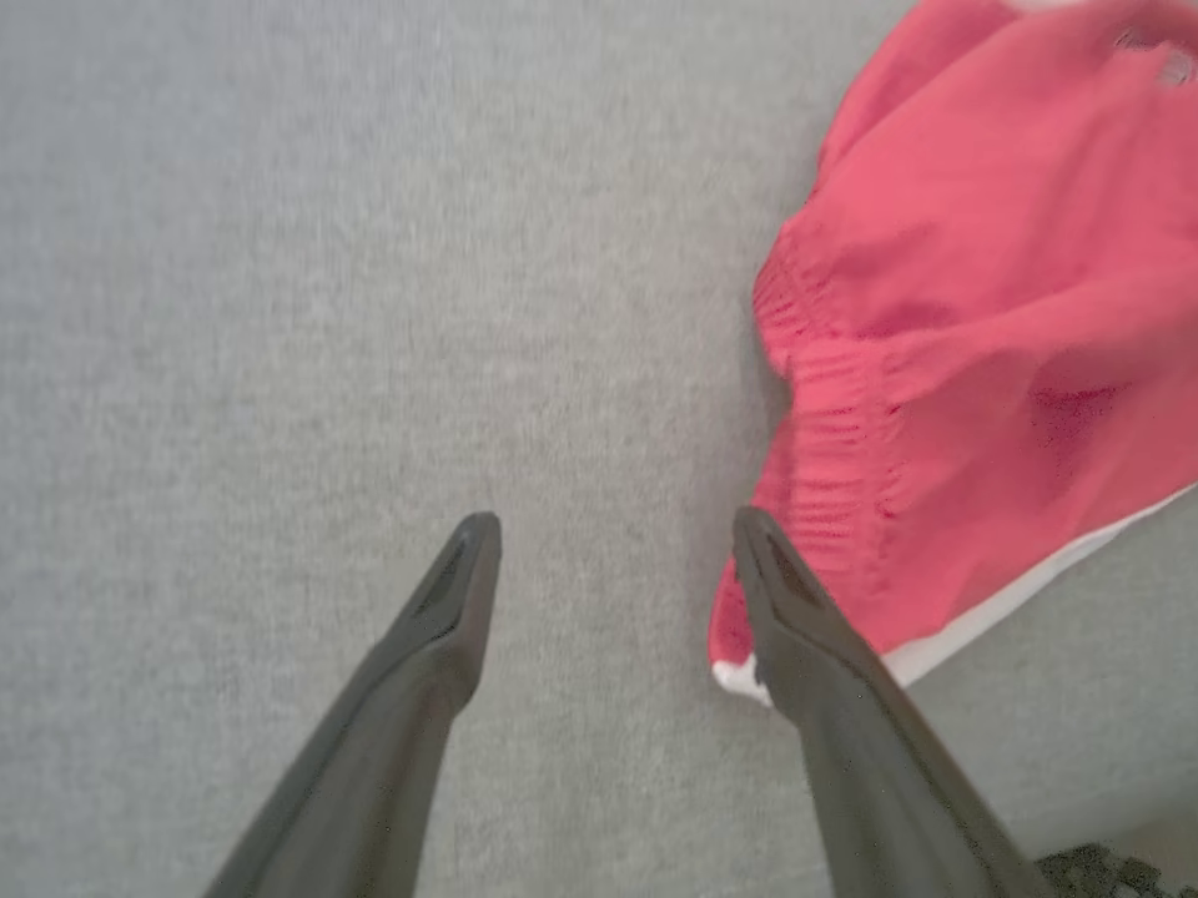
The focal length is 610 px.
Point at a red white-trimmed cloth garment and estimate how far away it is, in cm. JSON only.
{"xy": [1098, 170], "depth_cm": 16.8}
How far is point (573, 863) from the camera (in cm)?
14.5
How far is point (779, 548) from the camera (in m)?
0.094
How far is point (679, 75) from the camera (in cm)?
20.1
